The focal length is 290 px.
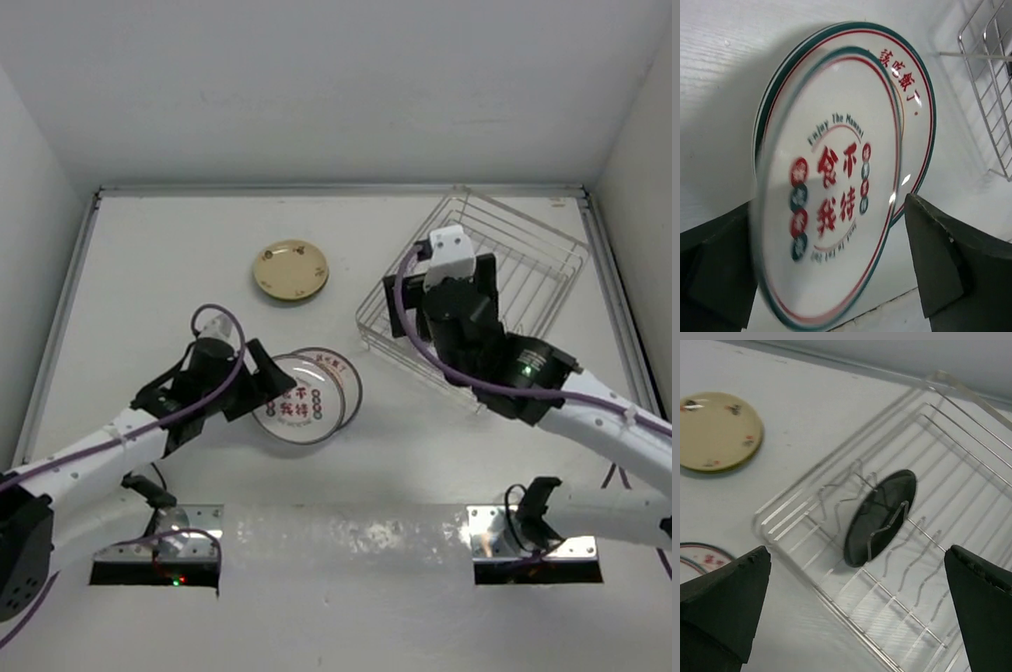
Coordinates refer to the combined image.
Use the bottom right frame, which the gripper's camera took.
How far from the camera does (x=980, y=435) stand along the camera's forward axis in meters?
0.552

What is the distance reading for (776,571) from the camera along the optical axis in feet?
1.338

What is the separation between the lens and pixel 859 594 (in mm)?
407

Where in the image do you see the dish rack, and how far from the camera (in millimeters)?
(974,475), 512 millimeters

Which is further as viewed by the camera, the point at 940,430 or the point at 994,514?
the point at 940,430

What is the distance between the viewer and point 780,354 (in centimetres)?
57.7

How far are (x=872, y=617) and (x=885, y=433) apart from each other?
0.320 meters

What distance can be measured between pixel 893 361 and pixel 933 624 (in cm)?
51.1

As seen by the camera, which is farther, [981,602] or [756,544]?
[756,544]

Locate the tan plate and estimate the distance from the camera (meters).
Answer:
(711, 431), 0.466 meters

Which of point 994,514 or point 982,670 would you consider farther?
point 994,514

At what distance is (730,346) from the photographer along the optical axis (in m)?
0.571

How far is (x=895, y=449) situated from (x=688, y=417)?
13.61 inches

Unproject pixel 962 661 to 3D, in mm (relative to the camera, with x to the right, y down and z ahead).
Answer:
(160, 214, 385)

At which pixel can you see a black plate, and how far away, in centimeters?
(880, 515), 34.9 centimeters

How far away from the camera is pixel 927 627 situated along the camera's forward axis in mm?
398

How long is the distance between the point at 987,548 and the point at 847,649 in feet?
0.888

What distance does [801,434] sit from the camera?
1.660ft

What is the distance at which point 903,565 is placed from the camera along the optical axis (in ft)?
1.417

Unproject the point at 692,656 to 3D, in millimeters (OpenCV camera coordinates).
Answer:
(-43, 42, 81)
